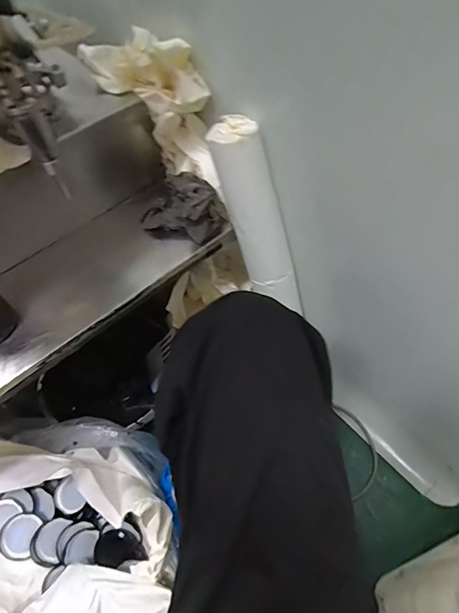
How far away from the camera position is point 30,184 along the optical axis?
20.73 inches

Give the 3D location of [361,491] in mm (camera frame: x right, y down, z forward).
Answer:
(216, 301, 668)

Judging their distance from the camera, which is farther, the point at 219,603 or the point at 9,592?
the point at 9,592

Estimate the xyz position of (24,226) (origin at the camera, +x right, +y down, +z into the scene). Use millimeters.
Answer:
(-277, -109, 554)

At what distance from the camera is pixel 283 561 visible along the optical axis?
12.70 inches

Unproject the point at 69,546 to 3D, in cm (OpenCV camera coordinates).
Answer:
(-23.9, 36.0, 61.5)

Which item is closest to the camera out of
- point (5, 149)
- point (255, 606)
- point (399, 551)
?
point (255, 606)

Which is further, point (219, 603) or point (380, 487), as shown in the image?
point (380, 487)

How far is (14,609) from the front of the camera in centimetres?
55.8

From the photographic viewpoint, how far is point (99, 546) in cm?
62.1

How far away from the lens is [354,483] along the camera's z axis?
2.206ft

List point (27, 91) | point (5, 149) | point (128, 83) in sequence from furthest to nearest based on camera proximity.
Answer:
point (128, 83), point (5, 149), point (27, 91)

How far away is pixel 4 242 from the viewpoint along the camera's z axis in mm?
547

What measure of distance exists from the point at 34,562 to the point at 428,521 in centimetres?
60.5

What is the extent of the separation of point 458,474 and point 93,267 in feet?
2.089

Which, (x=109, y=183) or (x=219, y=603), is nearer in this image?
(x=219, y=603)

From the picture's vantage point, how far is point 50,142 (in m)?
0.422

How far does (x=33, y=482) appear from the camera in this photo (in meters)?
0.590

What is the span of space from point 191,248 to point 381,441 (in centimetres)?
46.5

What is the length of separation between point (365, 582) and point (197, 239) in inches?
21.50

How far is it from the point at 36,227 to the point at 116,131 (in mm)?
172

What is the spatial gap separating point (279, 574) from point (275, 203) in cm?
43.9

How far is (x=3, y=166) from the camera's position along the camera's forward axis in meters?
0.481
